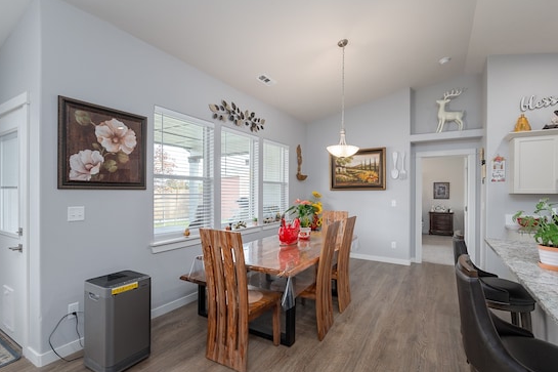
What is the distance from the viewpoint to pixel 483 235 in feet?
14.2

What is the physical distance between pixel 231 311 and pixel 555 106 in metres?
4.59

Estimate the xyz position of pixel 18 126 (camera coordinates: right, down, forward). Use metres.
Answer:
(-2.17, -0.49, 2.37)

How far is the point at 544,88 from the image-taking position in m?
3.68

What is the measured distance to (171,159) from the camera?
3285 millimetres

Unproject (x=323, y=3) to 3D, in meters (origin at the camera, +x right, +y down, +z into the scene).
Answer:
(0.42, -1.72, 2.71)

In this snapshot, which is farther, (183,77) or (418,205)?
(418,205)

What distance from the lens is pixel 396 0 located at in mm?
2807

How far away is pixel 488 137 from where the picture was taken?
3.96 m

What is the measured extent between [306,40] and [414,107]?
3015 mm

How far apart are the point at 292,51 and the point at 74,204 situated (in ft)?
9.24

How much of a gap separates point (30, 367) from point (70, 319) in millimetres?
382

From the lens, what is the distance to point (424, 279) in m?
4.33

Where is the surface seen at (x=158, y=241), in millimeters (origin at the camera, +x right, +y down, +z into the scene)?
(-1324, 608, 3090)

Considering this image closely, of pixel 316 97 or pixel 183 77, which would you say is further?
pixel 316 97

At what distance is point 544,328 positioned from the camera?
1.81 m

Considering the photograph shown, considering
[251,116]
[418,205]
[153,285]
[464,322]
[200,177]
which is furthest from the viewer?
[418,205]

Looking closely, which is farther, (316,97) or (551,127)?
(316,97)

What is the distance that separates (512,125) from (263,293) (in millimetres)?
3971

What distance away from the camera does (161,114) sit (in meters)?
3.13

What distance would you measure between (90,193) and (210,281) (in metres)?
1.32

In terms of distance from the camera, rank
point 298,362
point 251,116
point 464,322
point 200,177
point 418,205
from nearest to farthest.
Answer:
point 464,322 < point 298,362 < point 200,177 < point 251,116 < point 418,205

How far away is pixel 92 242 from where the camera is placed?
8.08 feet
